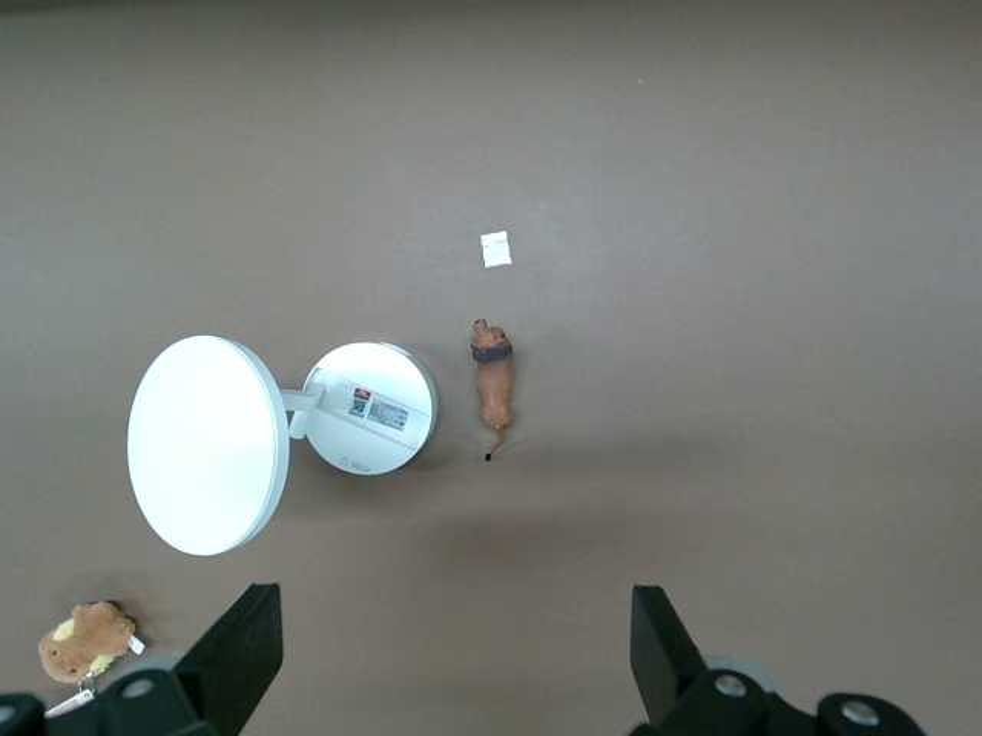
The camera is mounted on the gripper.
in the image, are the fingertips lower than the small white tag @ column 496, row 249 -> Yes.
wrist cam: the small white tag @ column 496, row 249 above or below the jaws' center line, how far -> The gripper-frame vertical offset from the gripper line to the small white tag @ column 496, row 249 comes out to 142 mm up.
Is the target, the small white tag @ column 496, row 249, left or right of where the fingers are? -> Aligning the TCP with the small white tag @ column 496, row 249 requires a shift to the right.
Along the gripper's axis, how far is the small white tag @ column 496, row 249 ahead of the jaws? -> For the fingertips to be even with the small white tag @ column 496, row 249, the arm must advance 386 mm.
